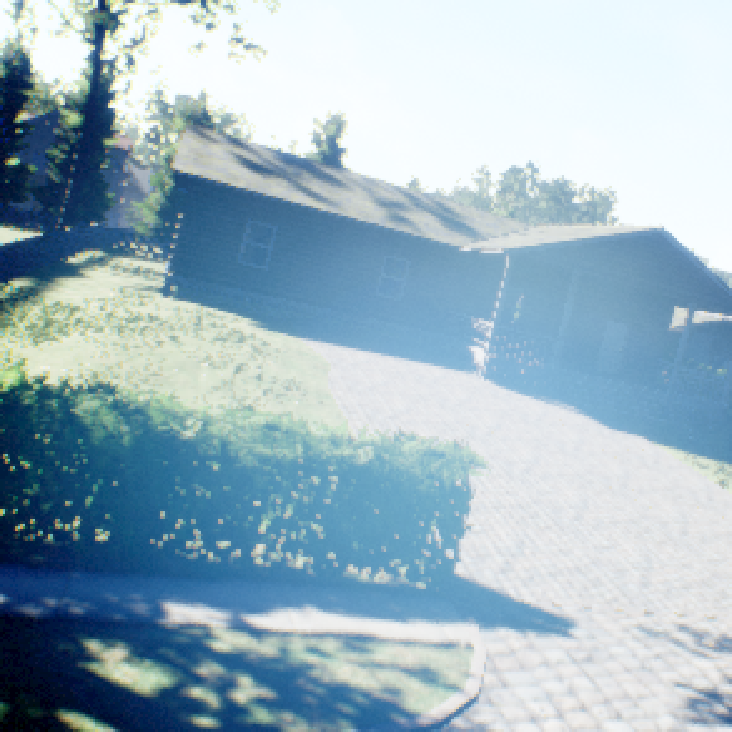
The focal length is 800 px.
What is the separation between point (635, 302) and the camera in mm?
32804

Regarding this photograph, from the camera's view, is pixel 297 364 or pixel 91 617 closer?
pixel 91 617

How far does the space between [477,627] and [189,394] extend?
30.8 feet

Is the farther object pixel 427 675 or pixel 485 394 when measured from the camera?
pixel 485 394

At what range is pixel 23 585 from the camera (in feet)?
29.1

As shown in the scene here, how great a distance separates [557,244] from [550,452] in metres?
9.14

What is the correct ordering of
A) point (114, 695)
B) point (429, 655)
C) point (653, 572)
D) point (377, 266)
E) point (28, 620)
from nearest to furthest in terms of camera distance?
point (114, 695) → point (28, 620) → point (429, 655) → point (653, 572) → point (377, 266)

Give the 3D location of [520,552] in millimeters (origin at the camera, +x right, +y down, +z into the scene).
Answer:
(2517, 2952, 12717)

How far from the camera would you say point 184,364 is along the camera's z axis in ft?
61.2

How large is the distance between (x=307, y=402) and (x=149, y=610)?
10.1m

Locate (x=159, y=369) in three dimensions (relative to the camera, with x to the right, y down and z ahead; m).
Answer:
(-4.11, 0.02, 18.01)

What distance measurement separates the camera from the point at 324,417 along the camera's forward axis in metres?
18.1

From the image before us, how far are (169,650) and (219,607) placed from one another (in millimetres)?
1091

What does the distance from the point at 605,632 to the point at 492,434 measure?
9486mm

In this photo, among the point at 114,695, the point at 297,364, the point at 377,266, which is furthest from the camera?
the point at 377,266

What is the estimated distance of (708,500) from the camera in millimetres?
18356

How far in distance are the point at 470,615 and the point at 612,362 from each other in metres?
25.2

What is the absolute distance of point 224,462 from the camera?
9897 millimetres

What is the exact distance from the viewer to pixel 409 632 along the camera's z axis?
9.22 metres

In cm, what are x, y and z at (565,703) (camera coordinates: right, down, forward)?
(211, 349, 833)

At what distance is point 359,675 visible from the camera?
26.6 ft

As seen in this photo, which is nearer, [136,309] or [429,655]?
[429,655]

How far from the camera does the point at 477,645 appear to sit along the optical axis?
362 inches
